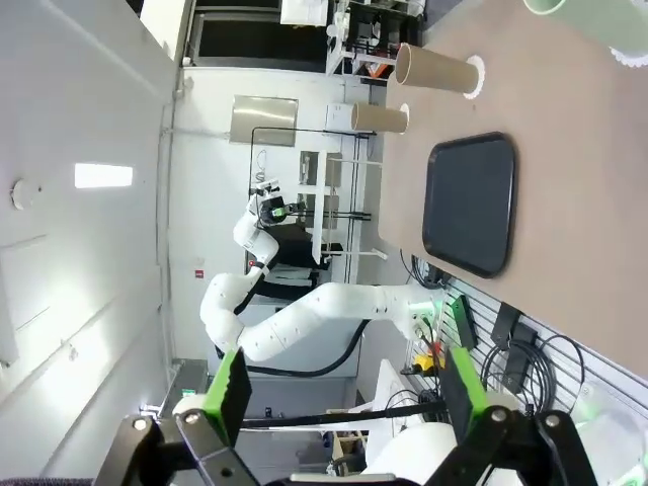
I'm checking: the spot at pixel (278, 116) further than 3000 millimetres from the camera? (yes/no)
Yes

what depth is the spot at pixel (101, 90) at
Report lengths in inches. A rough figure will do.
94

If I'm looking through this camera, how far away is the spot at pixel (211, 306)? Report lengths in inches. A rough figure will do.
43

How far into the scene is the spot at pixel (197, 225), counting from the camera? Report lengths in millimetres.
4410

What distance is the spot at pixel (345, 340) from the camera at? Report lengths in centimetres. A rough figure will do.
444

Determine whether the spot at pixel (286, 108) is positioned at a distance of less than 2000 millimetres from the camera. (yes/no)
No

